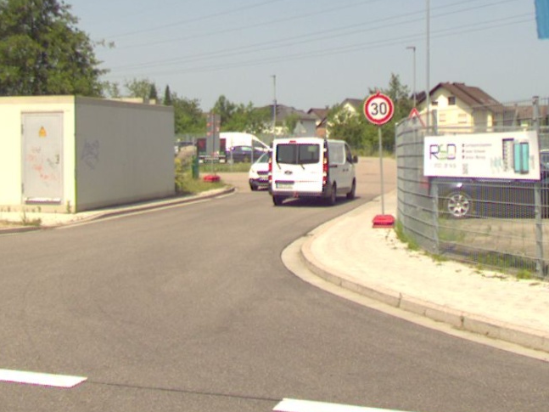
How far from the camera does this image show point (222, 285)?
36.0ft

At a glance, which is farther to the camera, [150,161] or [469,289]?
[150,161]

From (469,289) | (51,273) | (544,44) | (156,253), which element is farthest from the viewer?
(156,253)

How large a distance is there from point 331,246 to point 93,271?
458 centimetres

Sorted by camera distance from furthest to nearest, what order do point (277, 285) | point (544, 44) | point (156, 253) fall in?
point (156, 253)
point (277, 285)
point (544, 44)

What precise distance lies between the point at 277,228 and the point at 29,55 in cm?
1701

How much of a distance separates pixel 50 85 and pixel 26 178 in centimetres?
1280

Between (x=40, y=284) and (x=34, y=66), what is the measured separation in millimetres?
23528

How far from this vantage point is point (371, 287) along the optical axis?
10.2m

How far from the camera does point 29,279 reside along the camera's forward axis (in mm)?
11445

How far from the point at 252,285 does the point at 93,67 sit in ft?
83.7

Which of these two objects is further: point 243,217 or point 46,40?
point 46,40

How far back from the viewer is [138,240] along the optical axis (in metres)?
17.1

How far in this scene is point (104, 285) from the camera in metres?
10.9

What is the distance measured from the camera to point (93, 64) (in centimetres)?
3545

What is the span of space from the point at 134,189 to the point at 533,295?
16.7m

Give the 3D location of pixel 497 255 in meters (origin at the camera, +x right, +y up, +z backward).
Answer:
(3.37, -0.71, -13.03)

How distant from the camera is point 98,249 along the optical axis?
607 inches

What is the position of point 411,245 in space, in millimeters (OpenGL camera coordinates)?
(2246, -617, -14162)

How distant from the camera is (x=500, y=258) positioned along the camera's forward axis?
11848 mm

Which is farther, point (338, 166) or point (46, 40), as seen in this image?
point (46, 40)

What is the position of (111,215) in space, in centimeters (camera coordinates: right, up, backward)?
(-448, -24, -2313)

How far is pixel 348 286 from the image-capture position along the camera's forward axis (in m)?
10.5
